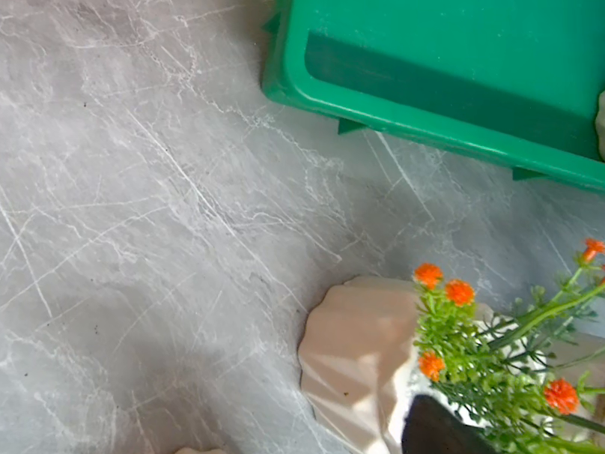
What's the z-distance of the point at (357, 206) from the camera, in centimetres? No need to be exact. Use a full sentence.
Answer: Looking through the camera, the point at (357, 206) is about 33 centimetres away.
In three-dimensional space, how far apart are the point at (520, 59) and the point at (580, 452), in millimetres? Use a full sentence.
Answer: A straight line from the point at (520, 59) to the point at (580, 452) would be 259 millimetres long.
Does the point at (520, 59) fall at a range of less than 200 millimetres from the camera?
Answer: No
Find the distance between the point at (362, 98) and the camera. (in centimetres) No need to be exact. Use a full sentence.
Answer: The camera is separated from the point at (362, 98) by 26 centimetres.
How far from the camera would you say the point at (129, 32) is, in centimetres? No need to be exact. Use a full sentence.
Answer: The distance from the camera to the point at (129, 32) is 26 centimetres.
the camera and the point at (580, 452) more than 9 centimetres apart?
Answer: Yes
